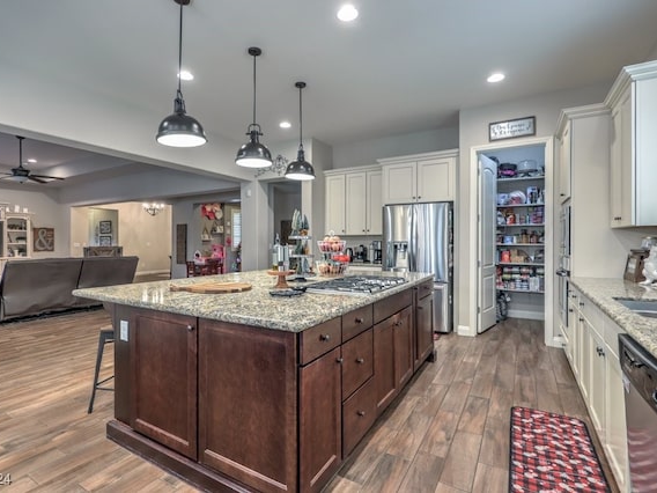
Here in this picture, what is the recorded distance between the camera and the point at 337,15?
2.64 m

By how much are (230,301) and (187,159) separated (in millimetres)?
3690

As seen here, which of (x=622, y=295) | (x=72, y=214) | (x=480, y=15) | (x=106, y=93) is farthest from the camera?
(x=72, y=214)

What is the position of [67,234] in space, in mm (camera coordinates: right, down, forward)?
(-7619, -356, 10100)

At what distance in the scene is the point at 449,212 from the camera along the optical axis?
4.72 m

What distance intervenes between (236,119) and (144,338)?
360 centimetres

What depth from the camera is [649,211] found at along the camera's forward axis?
7.90 ft

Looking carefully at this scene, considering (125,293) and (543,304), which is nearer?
(125,293)

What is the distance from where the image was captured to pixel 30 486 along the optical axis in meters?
1.74

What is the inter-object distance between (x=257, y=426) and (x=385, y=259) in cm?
367

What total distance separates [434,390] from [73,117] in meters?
4.38

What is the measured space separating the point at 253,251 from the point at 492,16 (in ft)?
15.1

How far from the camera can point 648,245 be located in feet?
8.88

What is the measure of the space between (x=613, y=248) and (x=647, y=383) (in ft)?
7.93

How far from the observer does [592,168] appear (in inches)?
124

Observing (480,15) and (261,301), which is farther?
(480,15)

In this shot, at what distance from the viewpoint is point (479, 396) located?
2841 mm

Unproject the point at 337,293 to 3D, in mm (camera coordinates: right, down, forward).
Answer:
(51, 288, 2193)

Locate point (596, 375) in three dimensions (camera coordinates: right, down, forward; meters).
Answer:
(1.58, 0.76, 2.16)

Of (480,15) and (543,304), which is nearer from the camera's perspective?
(480,15)

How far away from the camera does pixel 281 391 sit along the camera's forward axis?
4.95 ft

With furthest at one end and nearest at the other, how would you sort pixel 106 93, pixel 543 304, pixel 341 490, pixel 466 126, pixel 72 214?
pixel 72 214
pixel 543 304
pixel 466 126
pixel 106 93
pixel 341 490

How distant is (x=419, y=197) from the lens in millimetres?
5007
